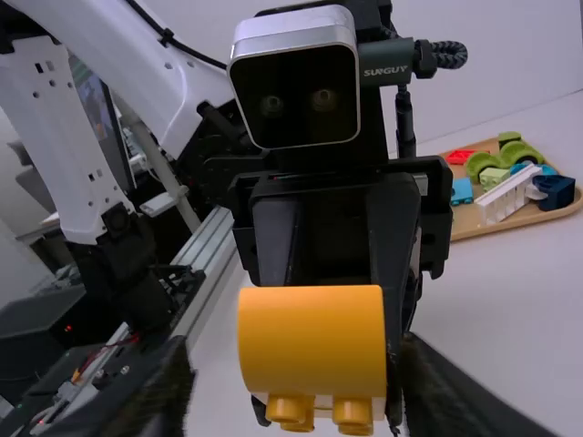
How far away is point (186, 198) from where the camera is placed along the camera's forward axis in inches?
45.72

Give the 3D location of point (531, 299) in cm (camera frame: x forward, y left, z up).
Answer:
(32.8, -22.2, -7.1)

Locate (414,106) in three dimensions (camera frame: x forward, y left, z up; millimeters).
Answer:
(733, -252, 239)

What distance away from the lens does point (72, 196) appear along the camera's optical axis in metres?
0.36

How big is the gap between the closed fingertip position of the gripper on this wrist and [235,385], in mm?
330

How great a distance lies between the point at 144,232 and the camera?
438 mm

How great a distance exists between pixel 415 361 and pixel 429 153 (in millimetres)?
692

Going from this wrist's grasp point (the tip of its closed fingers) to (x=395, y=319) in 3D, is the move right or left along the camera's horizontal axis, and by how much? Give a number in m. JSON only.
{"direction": "right", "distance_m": 0.031}

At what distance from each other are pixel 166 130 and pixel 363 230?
176mm

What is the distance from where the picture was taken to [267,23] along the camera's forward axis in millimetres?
115

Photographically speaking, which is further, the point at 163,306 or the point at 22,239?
the point at 22,239

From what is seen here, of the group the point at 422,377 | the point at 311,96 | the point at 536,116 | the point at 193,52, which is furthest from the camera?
the point at 536,116

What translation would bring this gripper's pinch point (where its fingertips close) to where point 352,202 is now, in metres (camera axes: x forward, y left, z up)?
(0.050, -0.023, 0.043)

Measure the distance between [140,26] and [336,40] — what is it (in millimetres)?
204

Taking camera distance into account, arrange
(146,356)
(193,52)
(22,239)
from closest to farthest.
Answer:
(193,52), (146,356), (22,239)

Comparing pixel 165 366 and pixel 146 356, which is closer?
pixel 165 366

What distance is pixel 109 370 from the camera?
1.377 feet

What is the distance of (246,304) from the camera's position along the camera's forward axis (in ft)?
0.28

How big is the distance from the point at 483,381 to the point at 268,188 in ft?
0.82

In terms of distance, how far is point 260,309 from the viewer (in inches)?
3.35

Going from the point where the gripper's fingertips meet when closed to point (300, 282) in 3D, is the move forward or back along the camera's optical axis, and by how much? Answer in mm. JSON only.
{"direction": "forward", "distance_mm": 37}

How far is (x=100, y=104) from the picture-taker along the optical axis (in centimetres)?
78.4

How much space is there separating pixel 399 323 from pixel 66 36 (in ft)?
0.96

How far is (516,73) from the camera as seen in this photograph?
674 millimetres

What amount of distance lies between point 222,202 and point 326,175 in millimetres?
113

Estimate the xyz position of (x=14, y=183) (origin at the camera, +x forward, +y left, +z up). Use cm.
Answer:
(168.7, 132.9, 18.7)

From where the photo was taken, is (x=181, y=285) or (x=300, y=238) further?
(x=181, y=285)
